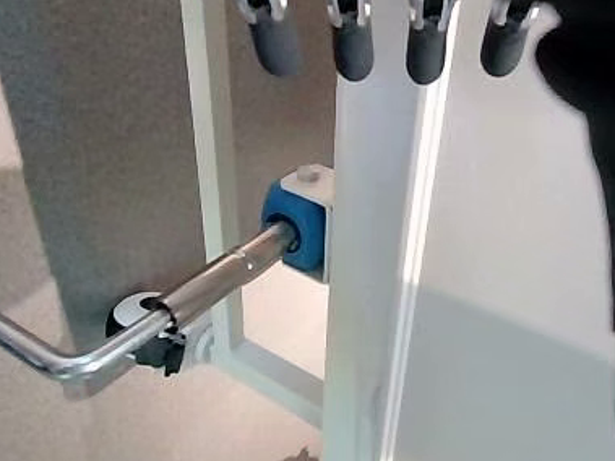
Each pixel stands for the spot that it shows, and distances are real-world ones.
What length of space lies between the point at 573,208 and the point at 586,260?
0.052 ft

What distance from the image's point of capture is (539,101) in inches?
4.53

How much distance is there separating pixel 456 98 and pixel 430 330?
7.4cm

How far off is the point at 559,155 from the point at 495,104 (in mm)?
20

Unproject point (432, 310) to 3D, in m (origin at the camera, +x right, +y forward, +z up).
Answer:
(0.039, 0.155, -0.025)

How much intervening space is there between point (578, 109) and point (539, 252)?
0.300 ft

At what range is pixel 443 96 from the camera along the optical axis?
0.125 m

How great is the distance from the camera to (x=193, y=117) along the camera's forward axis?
0.346m

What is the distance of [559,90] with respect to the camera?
0.167 ft

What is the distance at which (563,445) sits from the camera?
15.7cm

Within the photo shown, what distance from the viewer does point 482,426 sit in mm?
168

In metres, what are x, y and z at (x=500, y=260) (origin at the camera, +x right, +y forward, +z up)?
(0.055, 0.138, -0.008)

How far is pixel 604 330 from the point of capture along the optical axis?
5.20 inches

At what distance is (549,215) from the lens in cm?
12.5

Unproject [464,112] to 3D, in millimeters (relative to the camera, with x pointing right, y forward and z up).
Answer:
(40, 124, 30)

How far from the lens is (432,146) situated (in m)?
0.131
